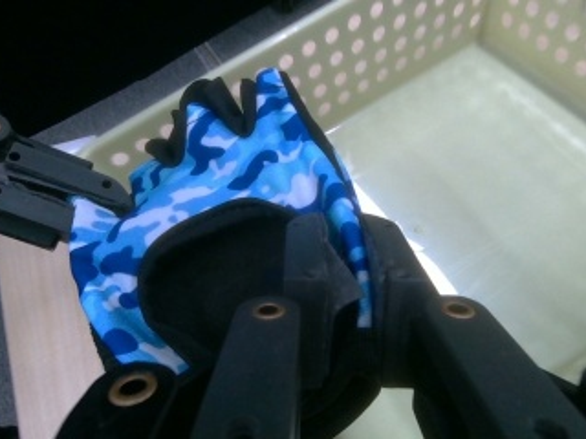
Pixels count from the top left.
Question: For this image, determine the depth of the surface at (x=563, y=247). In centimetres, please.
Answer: Approximately 20.3 centimetres

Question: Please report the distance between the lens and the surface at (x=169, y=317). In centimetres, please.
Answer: Approximately 8.8 centimetres

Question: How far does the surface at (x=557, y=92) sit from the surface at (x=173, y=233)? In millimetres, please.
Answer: Approximately 255 millimetres

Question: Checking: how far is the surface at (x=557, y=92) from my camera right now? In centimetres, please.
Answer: Approximately 24.1 centimetres

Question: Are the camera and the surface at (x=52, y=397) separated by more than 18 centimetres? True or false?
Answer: True

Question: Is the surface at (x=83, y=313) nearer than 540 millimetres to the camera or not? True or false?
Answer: True

